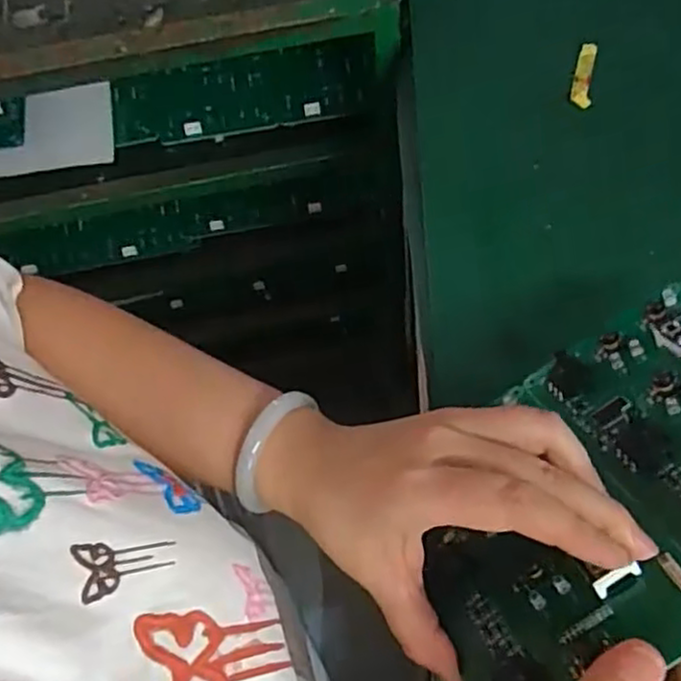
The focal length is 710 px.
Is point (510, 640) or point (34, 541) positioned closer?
point (34, 541)

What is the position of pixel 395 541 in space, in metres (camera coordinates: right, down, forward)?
(0.023, 0.082, 0.281)

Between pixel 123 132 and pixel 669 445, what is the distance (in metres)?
0.508

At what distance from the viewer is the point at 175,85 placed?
0.640 metres

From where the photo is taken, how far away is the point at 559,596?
0.285 meters

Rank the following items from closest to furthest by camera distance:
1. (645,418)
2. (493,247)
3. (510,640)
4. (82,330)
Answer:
1. (510,640)
2. (645,418)
3. (82,330)
4. (493,247)

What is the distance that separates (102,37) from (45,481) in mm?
375

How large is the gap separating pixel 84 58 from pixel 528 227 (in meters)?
0.317

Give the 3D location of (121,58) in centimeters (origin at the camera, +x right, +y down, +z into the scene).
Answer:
(-14.6, -18.8, 49.8)

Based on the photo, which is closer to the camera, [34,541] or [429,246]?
[34,541]

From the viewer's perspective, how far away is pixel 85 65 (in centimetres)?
49.9

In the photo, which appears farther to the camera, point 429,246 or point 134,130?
point 134,130

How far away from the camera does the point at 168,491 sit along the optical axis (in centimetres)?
27.9

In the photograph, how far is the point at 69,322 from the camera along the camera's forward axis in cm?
37.0

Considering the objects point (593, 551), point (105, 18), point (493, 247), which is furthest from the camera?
point (105, 18)

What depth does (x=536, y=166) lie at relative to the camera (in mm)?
457

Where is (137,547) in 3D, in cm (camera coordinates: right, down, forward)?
(-6.9, 7.1, 24.4)

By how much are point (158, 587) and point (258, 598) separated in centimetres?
4.8

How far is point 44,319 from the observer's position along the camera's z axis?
367mm

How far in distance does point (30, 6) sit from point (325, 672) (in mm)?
510

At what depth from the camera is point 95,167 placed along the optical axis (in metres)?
0.616

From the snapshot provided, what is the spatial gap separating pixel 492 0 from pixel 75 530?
0.464 m

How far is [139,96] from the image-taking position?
634mm
